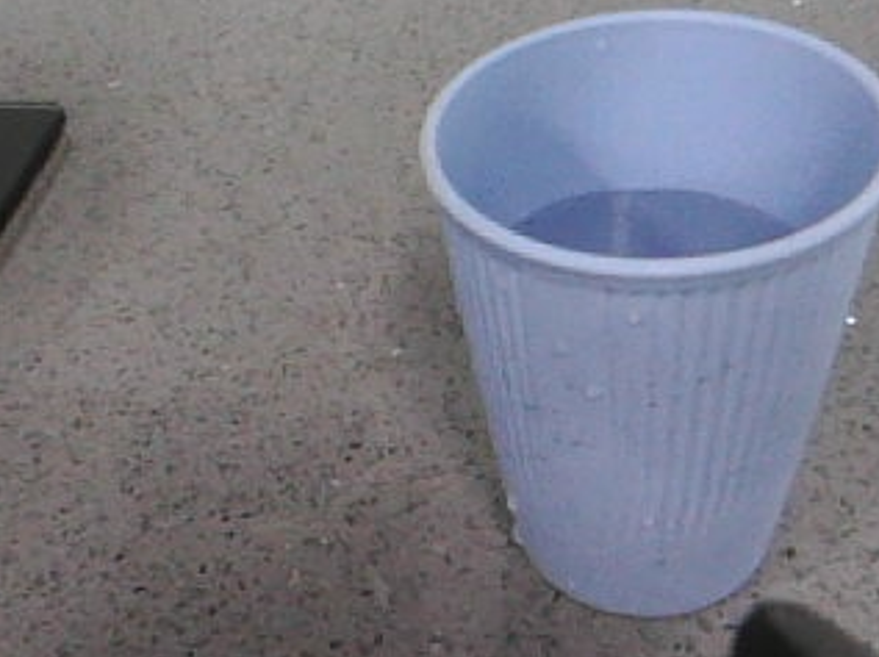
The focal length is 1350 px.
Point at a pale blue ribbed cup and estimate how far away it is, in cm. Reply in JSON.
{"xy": [653, 383], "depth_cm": 22.9}
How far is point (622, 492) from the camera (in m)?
0.254
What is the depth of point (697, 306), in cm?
21.5
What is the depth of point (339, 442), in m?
0.341
